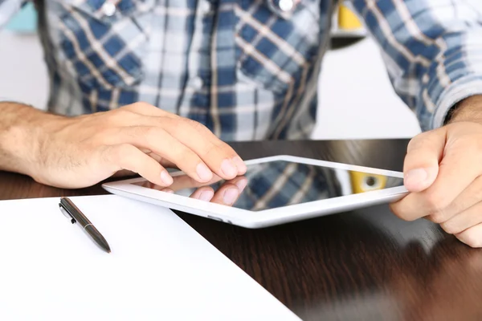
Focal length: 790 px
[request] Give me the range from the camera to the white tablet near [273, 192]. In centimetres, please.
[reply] 73.0 cm
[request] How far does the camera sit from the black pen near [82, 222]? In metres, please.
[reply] 0.702 m
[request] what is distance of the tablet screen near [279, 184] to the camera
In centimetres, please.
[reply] 76.3 cm
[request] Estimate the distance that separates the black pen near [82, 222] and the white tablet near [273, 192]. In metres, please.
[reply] 0.175 m
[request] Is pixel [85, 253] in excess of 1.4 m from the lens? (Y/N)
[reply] N
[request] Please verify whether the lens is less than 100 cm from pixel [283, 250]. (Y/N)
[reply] Y
